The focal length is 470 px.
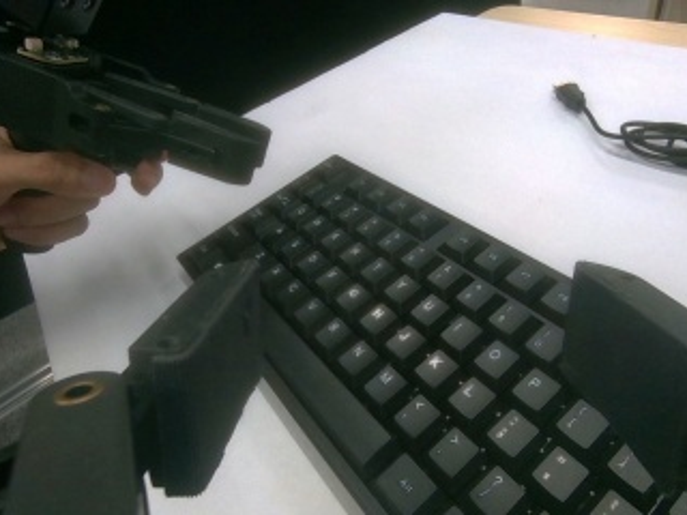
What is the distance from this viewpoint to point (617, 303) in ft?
0.27

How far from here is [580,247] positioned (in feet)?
0.78

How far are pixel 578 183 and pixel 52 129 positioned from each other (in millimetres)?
274

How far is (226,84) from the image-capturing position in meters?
0.48

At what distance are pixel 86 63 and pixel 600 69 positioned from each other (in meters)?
0.36

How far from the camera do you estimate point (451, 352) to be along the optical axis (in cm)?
19.0

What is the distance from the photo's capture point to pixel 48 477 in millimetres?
50

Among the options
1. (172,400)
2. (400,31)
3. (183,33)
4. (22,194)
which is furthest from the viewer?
(400,31)

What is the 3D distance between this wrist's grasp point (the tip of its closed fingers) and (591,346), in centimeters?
4.2

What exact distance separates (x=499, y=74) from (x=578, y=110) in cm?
9.9

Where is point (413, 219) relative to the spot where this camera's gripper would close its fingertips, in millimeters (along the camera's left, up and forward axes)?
(-22, 27, 138)

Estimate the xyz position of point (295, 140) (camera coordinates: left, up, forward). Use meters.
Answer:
(0.040, 0.099, 0.399)

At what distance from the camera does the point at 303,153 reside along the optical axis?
1.244 ft

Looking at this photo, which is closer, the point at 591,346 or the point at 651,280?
the point at 591,346

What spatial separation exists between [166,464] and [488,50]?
0.47 meters

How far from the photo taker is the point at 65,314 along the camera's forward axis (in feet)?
1.00

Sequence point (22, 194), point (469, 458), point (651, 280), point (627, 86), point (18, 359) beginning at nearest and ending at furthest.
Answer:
point (469, 458), point (651, 280), point (22, 194), point (627, 86), point (18, 359)

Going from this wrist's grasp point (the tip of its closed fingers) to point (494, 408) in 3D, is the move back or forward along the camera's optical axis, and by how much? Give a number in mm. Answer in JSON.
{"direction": "forward", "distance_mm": 55}

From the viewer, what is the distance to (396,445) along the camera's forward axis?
0.17 meters

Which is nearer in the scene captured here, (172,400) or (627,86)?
(172,400)

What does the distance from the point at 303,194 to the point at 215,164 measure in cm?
7.9

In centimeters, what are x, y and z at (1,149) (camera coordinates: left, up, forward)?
(16.1, 5.1, 22.9)

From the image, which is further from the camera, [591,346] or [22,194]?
[22,194]

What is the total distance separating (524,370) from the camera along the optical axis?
0.17 metres

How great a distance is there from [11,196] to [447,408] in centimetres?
23.6

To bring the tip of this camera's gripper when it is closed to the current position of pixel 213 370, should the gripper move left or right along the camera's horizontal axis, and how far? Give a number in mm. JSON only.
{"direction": "left", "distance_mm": 36}

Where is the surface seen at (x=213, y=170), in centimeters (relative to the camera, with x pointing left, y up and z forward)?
(6.3, 4.3, 23.2)
